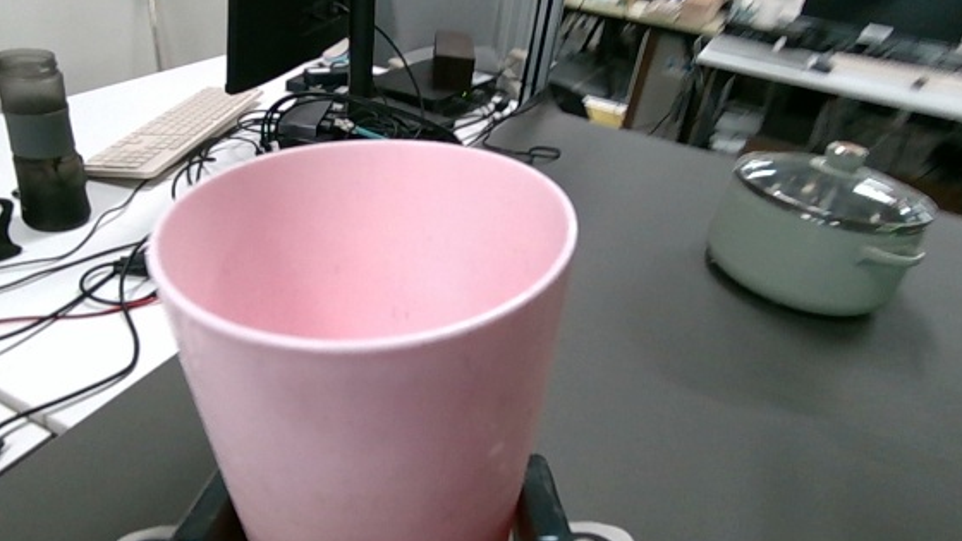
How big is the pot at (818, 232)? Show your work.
Actual size ≈ 21.5 cm
Opposite edges: (790, 306), (857, 146)
Size in pixels = √((857 − 790)² + (306 − 146)²) = 173 px
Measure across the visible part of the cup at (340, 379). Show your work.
Actual size ≈ 5.7 cm
Opposite edges: (178, 347), (537, 419)
Size in pixels = √((537 − 178)² + (419 − 347)²) = 366 px
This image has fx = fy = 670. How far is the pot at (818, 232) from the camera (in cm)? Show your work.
Distance from the camera = focal length × actual size / size in pixels = 670 × 21.5 / 173 = 83.3 cm
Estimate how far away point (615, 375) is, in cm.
70.4
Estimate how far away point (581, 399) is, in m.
0.666
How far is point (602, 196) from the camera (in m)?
1.095
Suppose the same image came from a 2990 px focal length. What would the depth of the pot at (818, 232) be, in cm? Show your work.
Distance from the camera = focal length × actual size / size in pixels = 2990 × 21.5 / 173 = 371.6 cm
